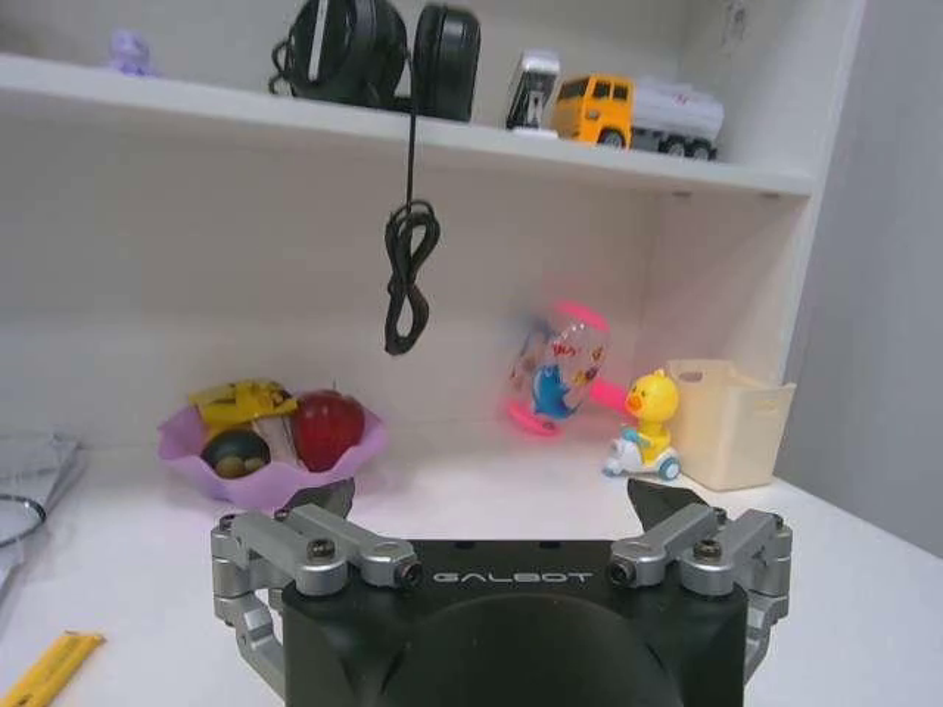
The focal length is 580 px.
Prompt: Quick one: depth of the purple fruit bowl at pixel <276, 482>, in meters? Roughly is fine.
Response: The purple fruit bowl at pixel <276, 482> sits about 0.50 meters away.

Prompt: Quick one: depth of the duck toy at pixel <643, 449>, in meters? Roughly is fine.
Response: The duck toy at pixel <643, 449> sits about 0.65 meters away.

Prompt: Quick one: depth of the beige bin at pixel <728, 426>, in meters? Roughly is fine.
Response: The beige bin at pixel <728, 426> sits about 0.62 meters away.

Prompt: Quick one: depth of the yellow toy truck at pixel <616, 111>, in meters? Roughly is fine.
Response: The yellow toy truck at pixel <616, 111> sits about 0.61 meters away.

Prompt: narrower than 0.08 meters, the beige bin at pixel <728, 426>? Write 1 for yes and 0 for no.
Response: 0

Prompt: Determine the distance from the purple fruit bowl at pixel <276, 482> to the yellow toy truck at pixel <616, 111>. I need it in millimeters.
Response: It's about 507 millimeters.

